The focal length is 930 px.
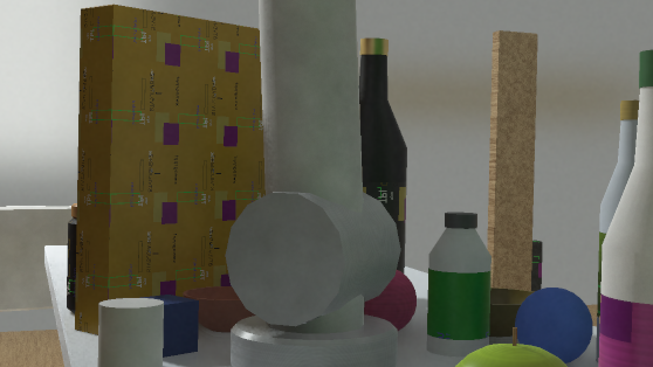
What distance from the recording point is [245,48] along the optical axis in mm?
1006

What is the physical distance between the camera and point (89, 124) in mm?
907

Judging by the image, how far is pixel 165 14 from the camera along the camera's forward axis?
926 mm

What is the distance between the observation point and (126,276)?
0.905 metres

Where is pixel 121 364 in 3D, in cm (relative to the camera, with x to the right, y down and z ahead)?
(-12.0, 10.6, 55.5)

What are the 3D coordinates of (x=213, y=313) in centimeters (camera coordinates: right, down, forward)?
(-10.8, 12.5, 90.0)

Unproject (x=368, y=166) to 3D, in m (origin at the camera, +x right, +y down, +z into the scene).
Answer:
(0.043, -0.018, 0.952)

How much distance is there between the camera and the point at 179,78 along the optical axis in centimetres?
94.2

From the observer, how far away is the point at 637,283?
41.0 centimetres

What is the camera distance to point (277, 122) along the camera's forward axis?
74.9cm

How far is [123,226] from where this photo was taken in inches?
35.40

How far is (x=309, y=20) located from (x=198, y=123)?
262mm

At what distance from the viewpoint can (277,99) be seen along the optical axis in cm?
74.8

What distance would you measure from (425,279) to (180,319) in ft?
1.864
